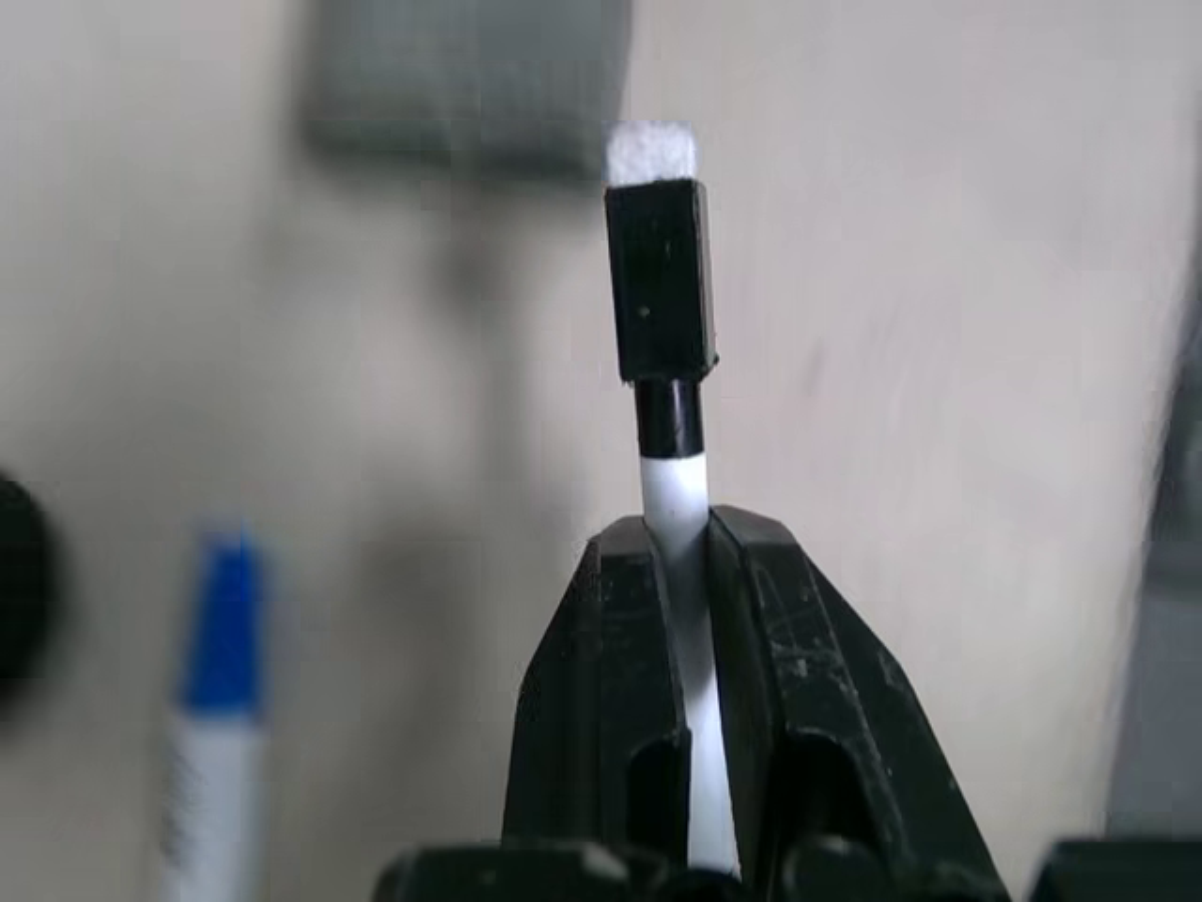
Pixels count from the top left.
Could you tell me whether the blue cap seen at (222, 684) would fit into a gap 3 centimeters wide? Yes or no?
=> Yes
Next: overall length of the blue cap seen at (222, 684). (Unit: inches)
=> 1.4 inches
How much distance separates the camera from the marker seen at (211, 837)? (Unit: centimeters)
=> 14.7 centimeters
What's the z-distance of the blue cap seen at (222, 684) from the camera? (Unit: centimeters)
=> 14.6 centimeters
